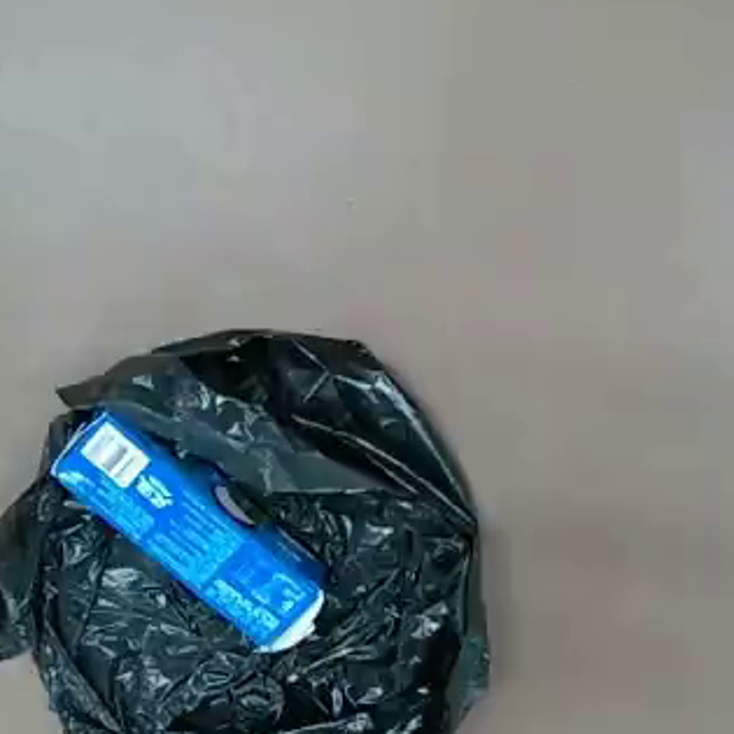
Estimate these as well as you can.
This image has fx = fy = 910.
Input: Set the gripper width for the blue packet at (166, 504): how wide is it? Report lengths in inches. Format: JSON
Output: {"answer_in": 2.4}
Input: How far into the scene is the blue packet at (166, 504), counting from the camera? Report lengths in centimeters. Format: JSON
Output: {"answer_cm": 55.4}
